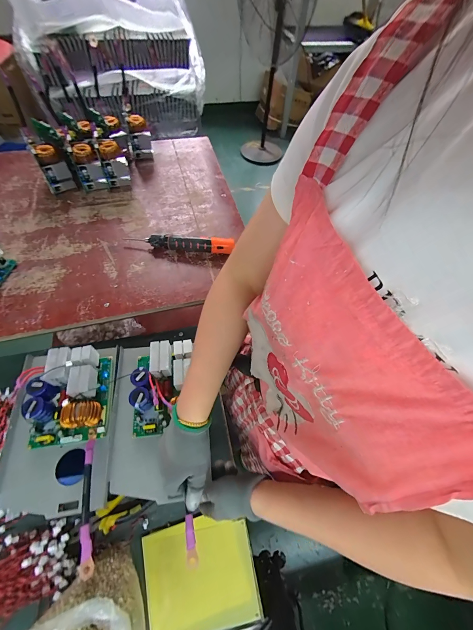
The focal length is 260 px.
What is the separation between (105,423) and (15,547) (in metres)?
0.235

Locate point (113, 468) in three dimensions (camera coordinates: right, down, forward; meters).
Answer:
(-0.203, 0.254, 0.437)

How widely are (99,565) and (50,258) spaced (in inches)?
26.05

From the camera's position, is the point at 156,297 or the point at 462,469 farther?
the point at 156,297

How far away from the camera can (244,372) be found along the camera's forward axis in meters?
0.400

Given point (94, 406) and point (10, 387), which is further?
point (10, 387)

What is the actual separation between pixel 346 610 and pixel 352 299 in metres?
1.340

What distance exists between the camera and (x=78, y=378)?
1.451 ft

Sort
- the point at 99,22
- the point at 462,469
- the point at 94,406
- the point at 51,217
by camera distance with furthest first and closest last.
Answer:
the point at 99,22 > the point at 51,217 > the point at 94,406 > the point at 462,469

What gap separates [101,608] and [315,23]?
3.110m

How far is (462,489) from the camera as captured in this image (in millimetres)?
148

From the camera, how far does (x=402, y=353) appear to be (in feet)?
0.535

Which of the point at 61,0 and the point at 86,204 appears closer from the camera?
the point at 86,204

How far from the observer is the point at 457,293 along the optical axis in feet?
0.474

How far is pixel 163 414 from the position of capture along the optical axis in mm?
471

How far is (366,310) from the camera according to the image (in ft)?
0.576

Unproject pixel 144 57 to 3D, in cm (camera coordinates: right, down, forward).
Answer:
(-63.6, -178.9, 184.0)

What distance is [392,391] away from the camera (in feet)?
0.556

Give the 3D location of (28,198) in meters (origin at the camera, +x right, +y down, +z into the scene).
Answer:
(-0.631, -0.352, 0.803)

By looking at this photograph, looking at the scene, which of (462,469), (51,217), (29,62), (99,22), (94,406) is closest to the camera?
(462,469)

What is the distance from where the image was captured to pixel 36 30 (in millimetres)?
1376

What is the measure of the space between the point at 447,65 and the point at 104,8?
236.0 cm

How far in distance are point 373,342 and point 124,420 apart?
1.472 feet
